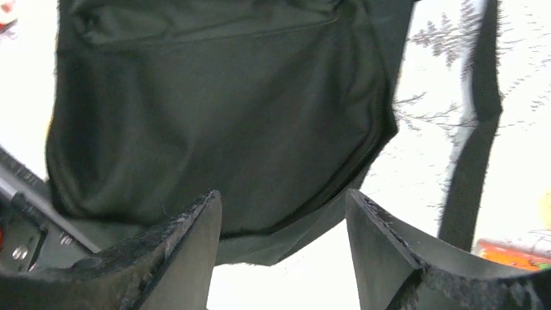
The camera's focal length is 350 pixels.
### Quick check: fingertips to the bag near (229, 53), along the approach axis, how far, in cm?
17.3

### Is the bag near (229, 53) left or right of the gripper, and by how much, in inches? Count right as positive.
-1.8

